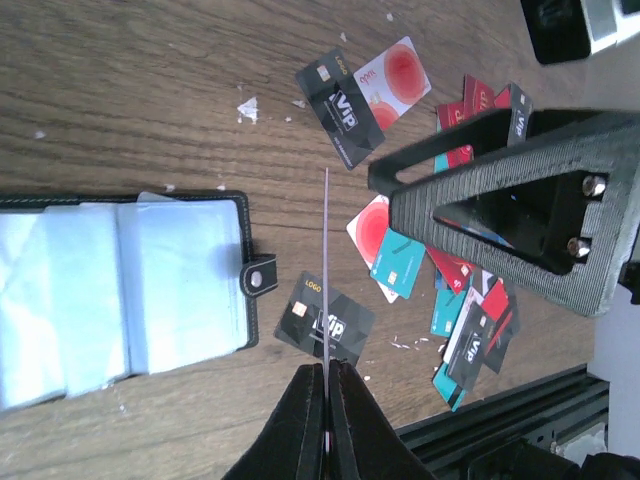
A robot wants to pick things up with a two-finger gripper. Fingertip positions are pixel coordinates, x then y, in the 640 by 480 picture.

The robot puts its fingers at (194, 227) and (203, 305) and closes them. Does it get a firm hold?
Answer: No

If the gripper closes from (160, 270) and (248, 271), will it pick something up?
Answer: No

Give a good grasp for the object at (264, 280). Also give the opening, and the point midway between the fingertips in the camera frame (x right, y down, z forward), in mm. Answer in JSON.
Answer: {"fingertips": [[243, 240], [250, 307]], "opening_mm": 45, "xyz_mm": [-51, 20, 258]}

